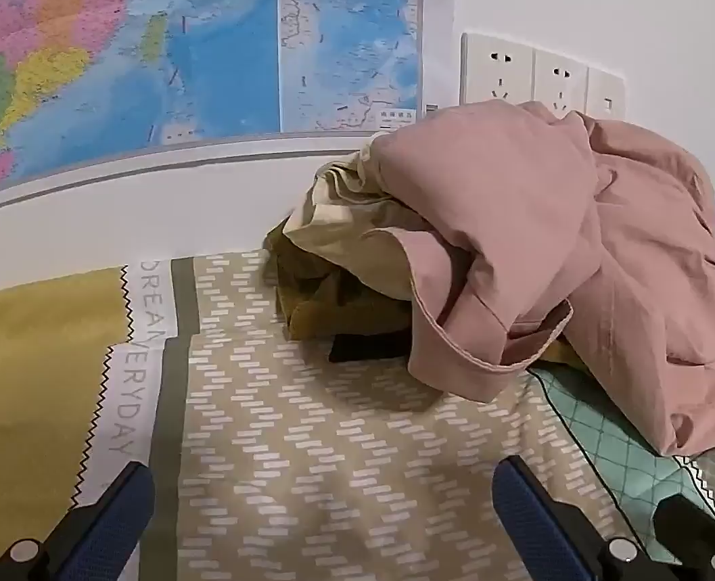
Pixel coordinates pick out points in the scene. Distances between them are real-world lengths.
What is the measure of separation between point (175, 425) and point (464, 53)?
405mm

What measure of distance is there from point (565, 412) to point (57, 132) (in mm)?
497

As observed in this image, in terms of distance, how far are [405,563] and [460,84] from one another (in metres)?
0.39

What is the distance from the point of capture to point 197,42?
0.961 feet

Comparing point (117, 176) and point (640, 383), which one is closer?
point (640, 383)

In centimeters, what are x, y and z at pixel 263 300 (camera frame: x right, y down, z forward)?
(-8.5, 0.9, 36.8)

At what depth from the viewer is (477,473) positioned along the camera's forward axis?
229 mm

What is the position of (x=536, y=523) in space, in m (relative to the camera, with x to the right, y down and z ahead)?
(0.045, 0.054, 0.082)

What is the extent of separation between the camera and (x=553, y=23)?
0.34 meters

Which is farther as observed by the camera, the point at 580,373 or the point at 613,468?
the point at 580,373

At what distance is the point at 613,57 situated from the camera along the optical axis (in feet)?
1.23

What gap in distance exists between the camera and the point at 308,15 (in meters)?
0.30

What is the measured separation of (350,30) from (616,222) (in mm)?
276

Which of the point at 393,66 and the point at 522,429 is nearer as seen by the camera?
the point at 522,429

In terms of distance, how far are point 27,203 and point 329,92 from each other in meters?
0.31

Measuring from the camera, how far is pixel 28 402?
252 millimetres

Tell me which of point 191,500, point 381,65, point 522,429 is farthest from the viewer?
point 381,65

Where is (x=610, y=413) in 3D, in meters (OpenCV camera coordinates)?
(0.202, 0.088, 0.272)

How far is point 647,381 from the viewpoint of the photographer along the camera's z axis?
0.720ft

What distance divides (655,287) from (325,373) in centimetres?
27.1

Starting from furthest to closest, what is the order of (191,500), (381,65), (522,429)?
(381,65) → (522,429) → (191,500)

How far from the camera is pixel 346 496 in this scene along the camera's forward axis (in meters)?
0.21

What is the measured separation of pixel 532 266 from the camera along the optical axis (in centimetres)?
20.2
